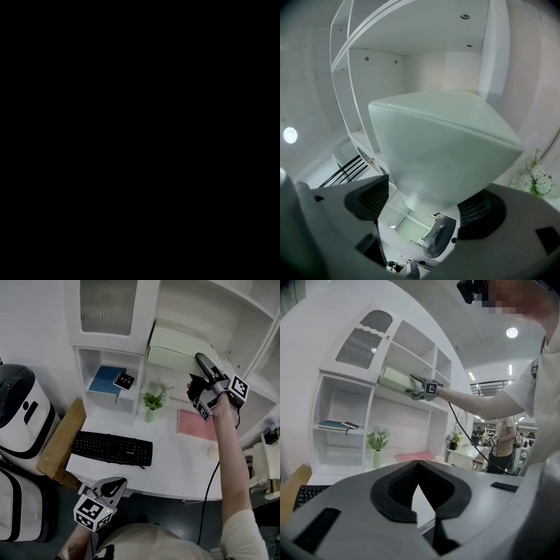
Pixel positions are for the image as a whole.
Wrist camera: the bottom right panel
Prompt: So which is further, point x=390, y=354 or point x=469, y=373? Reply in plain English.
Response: Between point x=390, y=354 and point x=469, y=373, the more distant from the lens is point x=469, y=373.

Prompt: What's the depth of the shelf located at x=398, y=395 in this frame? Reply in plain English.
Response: The depth of the shelf located at x=398, y=395 is 52.0 cm.

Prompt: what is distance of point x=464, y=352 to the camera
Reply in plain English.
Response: From the viewpoint of this photo, point x=464, y=352 is 363.5 cm away.

